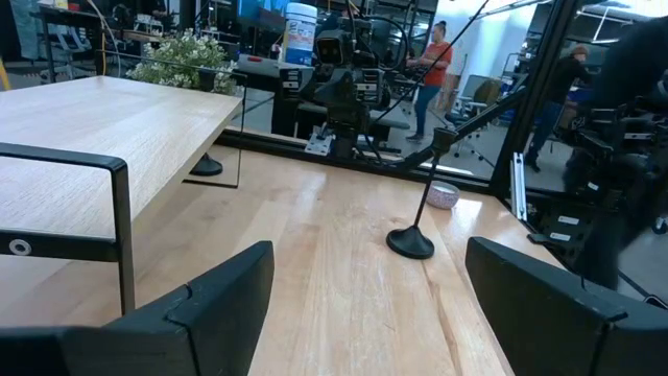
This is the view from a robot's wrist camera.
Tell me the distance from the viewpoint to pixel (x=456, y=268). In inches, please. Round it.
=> 18 in
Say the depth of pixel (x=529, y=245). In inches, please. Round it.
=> 22 in
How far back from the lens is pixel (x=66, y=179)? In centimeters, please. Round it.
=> 18 cm
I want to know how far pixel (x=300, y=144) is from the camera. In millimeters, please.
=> 790 mm
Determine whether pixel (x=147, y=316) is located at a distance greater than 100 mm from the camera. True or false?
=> False
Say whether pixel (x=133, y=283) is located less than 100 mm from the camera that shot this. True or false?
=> False
